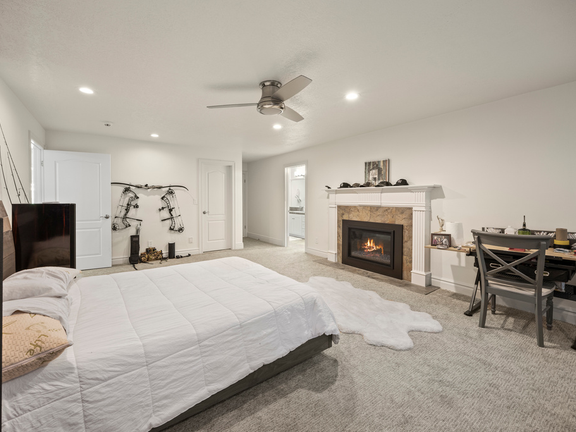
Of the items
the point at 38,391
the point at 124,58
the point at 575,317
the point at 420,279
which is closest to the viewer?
the point at 38,391

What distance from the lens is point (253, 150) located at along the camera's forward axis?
248 inches

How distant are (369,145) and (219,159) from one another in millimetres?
3398

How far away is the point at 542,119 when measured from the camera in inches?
118

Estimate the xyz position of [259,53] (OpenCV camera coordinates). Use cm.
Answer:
(-23, -132, 216)

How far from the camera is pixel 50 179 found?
4125 millimetres

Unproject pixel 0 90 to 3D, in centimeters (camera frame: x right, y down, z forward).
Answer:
(-275, -120, 248)

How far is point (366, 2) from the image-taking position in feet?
5.39

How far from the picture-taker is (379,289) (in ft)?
12.3

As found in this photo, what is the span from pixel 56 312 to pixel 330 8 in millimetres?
2355

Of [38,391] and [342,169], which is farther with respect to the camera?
[342,169]

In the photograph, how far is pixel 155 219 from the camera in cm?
544

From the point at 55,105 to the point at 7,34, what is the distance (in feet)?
5.30

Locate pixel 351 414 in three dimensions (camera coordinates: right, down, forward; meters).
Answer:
(0.37, 1.17, 1.58)

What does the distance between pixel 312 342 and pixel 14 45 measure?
3.24 m

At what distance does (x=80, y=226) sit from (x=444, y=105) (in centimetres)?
576

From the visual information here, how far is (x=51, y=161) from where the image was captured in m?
4.14

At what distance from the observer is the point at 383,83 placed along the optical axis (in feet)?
8.96

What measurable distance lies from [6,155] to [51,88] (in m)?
0.83

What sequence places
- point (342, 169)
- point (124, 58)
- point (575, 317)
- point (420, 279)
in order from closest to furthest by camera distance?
point (124, 58) → point (575, 317) → point (420, 279) → point (342, 169)

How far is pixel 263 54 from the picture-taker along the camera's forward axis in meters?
2.18

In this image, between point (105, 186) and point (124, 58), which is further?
point (105, 186)

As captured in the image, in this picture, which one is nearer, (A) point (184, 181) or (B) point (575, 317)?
(B) point (575, 317)
